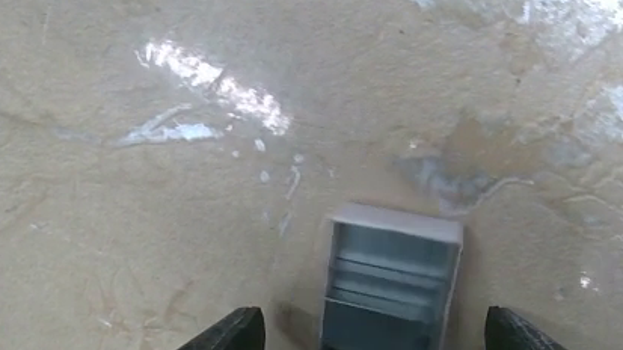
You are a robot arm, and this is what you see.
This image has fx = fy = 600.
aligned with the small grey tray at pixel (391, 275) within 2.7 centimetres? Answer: Yes.
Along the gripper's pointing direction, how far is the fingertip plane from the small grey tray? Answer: 0.7 centimetres.
